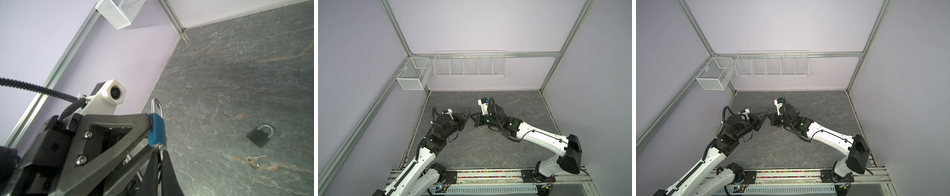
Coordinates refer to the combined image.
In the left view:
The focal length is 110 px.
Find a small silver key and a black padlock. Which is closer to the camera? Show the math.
Small silver key: at (160, 152), depth ≈ 9.0 cm
Black padlock: at (260, 136), depth ≈ 25.3 cm
Comparison: 9.0 < 25.3
Closer: small silver key
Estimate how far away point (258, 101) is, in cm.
29.2
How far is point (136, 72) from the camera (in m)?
0.593
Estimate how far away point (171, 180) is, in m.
0.063
